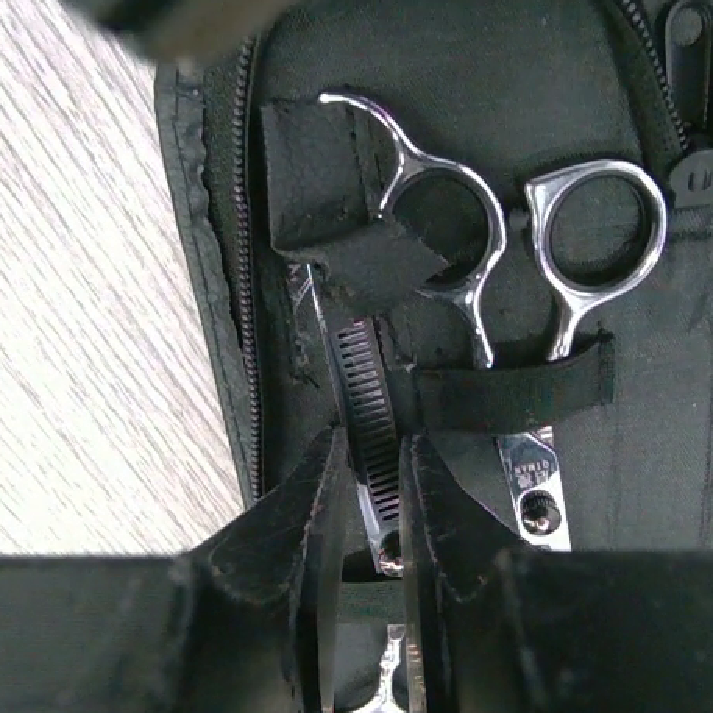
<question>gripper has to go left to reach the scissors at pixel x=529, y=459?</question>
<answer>Nope</answer>
